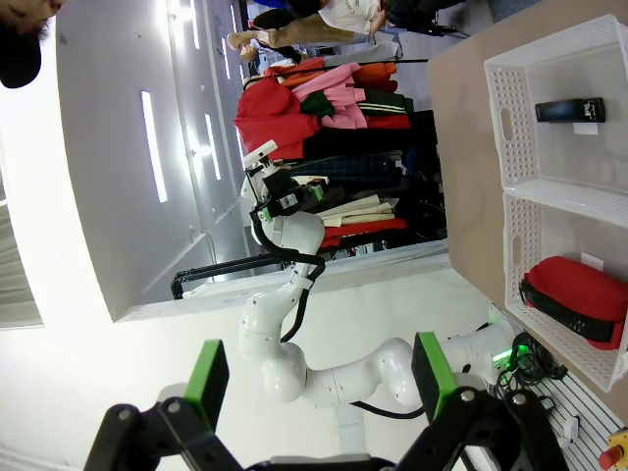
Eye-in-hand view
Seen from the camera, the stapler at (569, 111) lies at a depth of 35.3 cm.
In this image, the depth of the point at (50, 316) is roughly 190.1 cm.
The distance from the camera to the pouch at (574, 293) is 37.1 cm.
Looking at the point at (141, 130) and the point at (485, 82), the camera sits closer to the point at (485, 82).
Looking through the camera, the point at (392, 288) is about 202.6 cm away.
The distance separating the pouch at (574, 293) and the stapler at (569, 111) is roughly 23.7 cm.
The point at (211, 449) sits 7.7 cm from the camera.
